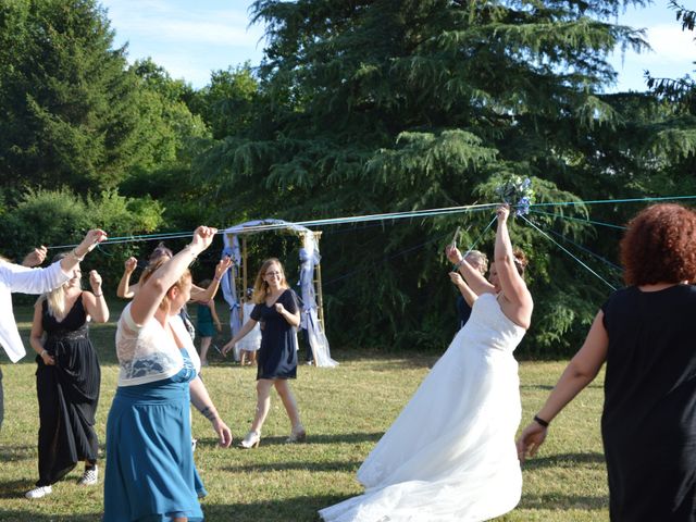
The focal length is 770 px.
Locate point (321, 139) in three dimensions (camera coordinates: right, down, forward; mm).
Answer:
(-604, -2750, 17375)

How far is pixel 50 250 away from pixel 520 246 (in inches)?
786

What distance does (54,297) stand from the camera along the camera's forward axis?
6.39 meters

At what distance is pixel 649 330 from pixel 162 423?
2.56m

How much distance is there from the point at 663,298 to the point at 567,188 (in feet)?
47.9

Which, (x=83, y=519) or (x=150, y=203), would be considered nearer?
(x=83, y=519)

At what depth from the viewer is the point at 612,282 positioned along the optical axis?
1722cm

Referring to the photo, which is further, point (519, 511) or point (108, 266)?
point (108, 266)

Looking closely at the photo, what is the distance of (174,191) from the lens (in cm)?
3794

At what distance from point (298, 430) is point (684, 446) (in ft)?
17.8

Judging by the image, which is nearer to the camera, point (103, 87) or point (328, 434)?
point (328, 434)

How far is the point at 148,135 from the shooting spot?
3834cm

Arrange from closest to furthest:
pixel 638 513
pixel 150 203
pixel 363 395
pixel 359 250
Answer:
pixel 638 513 → pixel 363 395 → pixel 359 250 → pixel 150 203

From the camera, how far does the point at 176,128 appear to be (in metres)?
45.6

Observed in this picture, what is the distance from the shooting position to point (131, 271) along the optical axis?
20.9ft

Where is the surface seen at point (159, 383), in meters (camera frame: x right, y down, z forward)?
(-1.03, 0.67, 4.20)

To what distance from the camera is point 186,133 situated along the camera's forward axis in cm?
4391

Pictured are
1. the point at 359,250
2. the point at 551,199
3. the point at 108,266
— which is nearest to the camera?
the point at 551,199

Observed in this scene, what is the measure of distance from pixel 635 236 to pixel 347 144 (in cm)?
1439

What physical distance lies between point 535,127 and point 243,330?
10.8 metres

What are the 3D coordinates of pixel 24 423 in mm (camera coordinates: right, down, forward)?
(-3755, 1887, 8891)

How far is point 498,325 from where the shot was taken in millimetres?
5320

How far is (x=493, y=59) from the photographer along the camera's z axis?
16.3m
